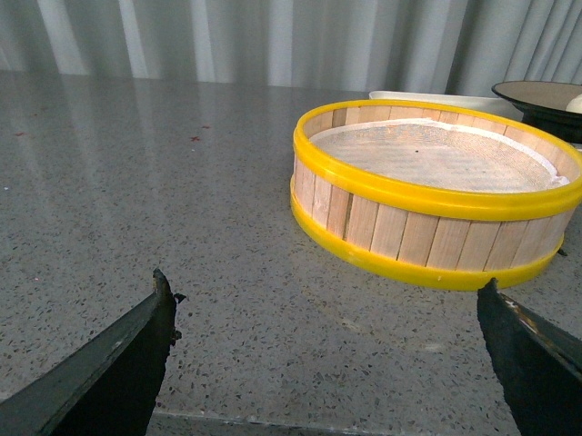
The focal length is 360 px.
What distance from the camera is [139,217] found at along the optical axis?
0.947 feet

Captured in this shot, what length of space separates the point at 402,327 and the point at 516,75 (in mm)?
709

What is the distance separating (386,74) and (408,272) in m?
0.61

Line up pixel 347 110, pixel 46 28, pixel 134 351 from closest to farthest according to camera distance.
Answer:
pixel 134 351 → pixel 347 110 → pixel 46 28

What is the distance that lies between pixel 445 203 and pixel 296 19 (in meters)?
0.60

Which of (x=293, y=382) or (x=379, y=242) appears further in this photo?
(x=379, y=242)

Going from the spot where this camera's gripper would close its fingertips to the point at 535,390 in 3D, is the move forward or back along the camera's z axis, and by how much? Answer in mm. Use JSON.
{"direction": "back", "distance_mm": 23}

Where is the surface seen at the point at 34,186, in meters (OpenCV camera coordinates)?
(-0.234, -0.034, 0.327)

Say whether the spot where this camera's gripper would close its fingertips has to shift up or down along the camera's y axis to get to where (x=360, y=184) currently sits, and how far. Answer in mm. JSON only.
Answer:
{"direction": "up", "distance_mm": 45}

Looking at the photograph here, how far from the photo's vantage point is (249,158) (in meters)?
0.40

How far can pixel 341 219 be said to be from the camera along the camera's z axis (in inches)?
9.52

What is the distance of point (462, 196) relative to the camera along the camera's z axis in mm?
201

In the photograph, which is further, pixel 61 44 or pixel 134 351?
pixel 61 44

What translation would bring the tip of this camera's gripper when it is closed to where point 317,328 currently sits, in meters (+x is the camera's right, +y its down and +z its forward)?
(0.006, 0.036, 0.098)

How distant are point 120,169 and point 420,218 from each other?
29.6cm

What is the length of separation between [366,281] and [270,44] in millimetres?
614

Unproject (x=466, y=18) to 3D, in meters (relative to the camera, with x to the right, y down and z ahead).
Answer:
(0.329, -0.385, 0.674)

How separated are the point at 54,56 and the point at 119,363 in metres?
0.89

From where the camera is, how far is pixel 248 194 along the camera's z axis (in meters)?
0.33

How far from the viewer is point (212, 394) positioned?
0.538 ft

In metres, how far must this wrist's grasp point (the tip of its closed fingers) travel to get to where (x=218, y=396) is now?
0.09

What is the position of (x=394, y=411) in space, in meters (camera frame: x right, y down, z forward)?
(0.046, 0.084, 0.160)

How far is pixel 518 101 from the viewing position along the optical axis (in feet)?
1.38

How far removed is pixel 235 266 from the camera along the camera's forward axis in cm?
24.1

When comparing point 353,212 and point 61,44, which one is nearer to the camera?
point 353,212

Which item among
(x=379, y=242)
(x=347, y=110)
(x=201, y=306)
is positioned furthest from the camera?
(x=347, y=110)

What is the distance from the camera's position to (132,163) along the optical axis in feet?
1.25
